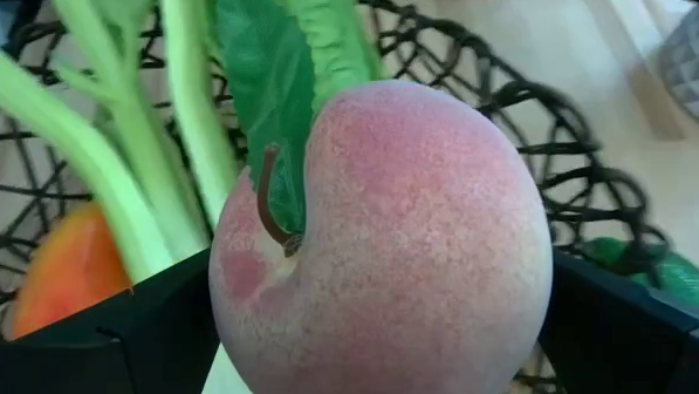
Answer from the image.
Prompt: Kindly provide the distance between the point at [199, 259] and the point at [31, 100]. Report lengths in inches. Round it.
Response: 5 inches

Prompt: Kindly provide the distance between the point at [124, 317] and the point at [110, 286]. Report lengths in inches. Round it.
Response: 5 inches

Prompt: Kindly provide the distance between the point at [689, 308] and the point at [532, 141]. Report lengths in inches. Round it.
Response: 10 inches

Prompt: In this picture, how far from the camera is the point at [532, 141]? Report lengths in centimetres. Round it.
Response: 29 centimetres

